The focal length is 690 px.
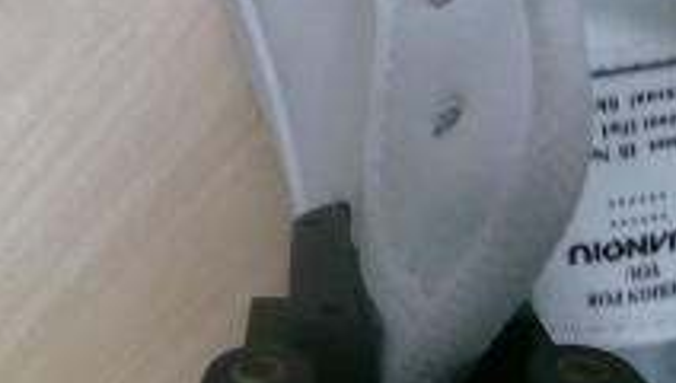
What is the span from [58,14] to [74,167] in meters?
0.04

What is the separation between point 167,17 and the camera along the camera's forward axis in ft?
0.57

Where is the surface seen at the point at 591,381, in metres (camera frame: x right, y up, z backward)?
(0.026, -0.020, -0.072)

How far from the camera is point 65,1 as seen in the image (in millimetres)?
172

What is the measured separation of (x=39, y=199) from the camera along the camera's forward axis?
0.585ft

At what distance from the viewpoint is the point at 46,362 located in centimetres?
18.5

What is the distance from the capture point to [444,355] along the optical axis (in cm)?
8.0

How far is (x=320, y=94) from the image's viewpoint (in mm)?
164

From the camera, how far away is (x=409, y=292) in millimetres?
84

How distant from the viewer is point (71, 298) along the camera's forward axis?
18.3cm

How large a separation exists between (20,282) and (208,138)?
0.06 meters

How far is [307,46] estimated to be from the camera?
0.16 m

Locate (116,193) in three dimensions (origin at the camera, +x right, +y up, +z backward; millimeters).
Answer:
(-58, 0, -180)

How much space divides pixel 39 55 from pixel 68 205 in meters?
0.04

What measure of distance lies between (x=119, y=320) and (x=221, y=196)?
1.75 inches

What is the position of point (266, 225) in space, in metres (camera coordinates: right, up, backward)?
(-0.019, -0.009, -0.186)

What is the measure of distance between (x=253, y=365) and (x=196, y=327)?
0.394 feet
